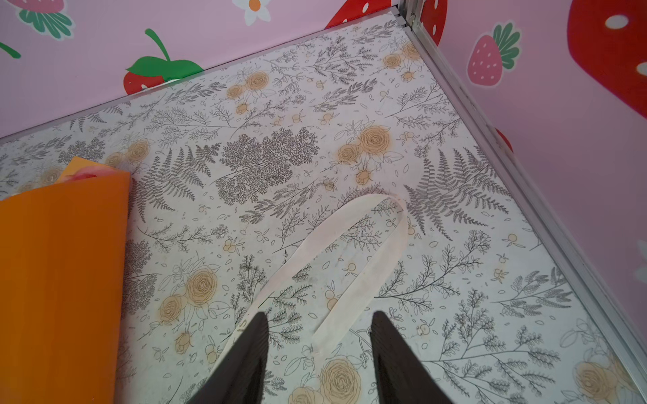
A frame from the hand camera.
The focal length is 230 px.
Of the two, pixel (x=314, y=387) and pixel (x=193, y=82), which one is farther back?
pixel (x=193, y=82)

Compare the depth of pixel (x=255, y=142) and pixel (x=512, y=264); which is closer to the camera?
pixel (x=512, y=264)

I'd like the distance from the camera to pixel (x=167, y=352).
approx. 249mm

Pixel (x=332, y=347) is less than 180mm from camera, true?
nope

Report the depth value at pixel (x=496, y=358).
approx. 212mm

